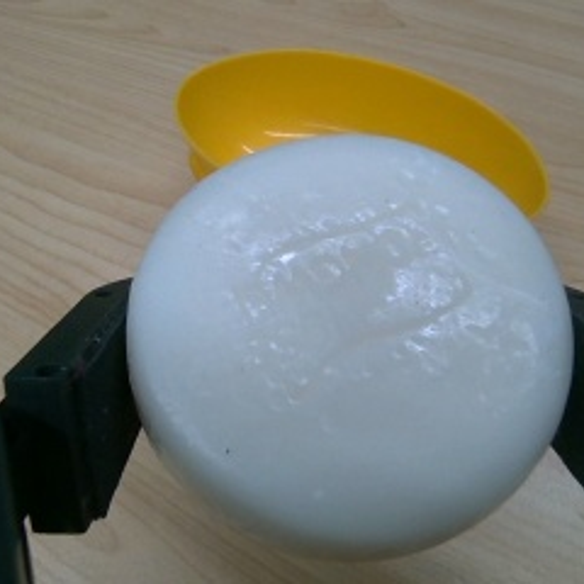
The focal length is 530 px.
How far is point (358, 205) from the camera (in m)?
0.078
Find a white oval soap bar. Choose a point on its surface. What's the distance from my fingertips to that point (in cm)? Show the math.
Where the fingertips would meet: pixel (330, 322), depth ≈ 11.2 cm
White oval soap bar: pixel (351, 334), depth ≈ 7.2 cm
Forward = object depth − fingertip depth = 7.2 − 11.2 = -4.0 cm
Right of the fingertips ≈ 0.0 cm
Down from the fingertips ≈ -0.1 cm
Total distance = √(forward² + right² + down²) = √((-4.0)² + 0.0² + (-0.1)²) = 4.0 cm
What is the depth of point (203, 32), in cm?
30.0
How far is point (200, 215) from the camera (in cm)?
8.0
